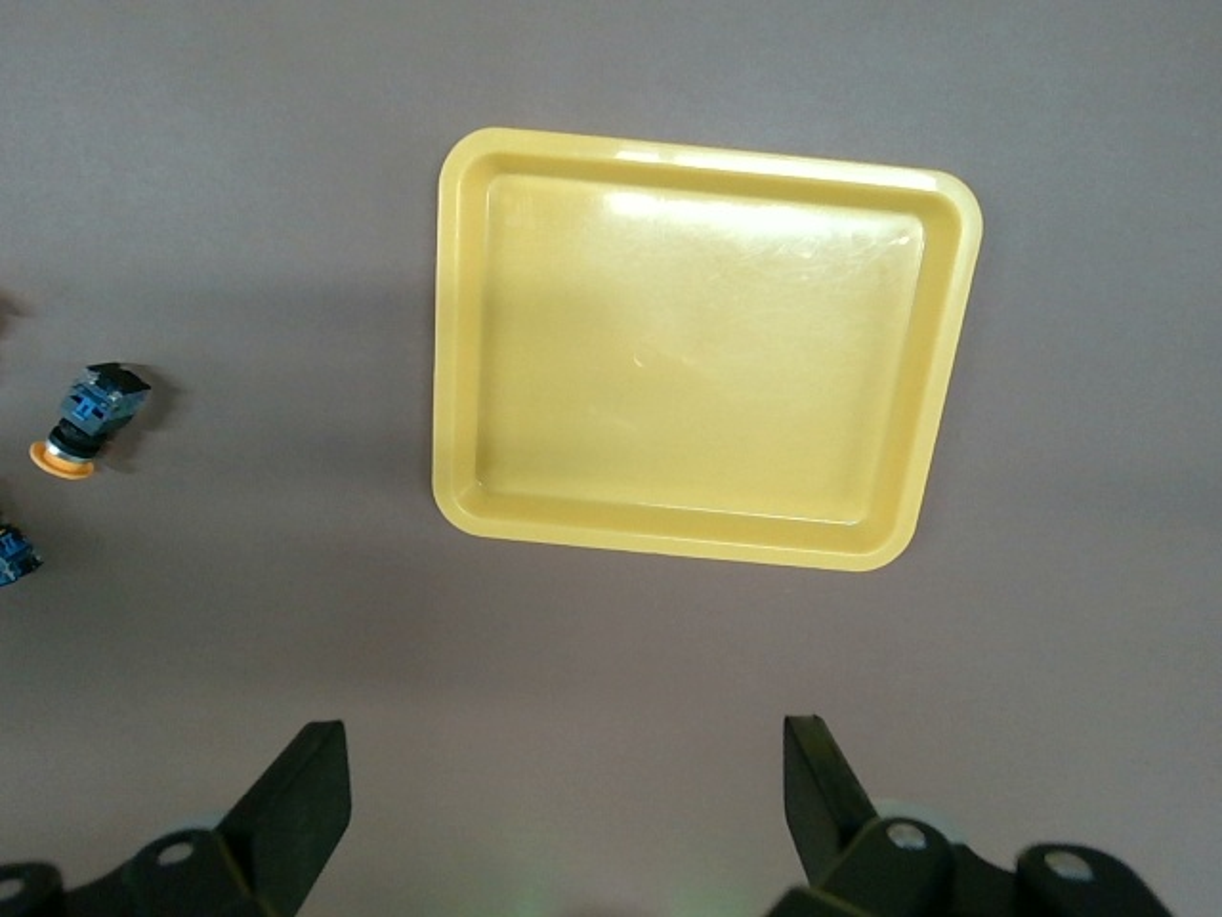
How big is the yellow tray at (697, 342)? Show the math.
Physical size: about 32.8 cm
Opposite edges: (438, 327), (947, 375)
Apparent size = sqrt((947 - 438)^2 + (375 - 327)^2) = 511 px
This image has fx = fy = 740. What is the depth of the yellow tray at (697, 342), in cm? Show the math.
Distance = focal length * physical size / apparent size = 740 * 32.8 / 511 = 47.5 cm
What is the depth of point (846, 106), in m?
0.449
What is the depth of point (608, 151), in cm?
44.3
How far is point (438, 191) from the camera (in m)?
0.473
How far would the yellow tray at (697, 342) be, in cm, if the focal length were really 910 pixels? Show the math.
Distance = focal length * physical size / apparent size = 910 * 32.8 / 511 = 58.4 cm
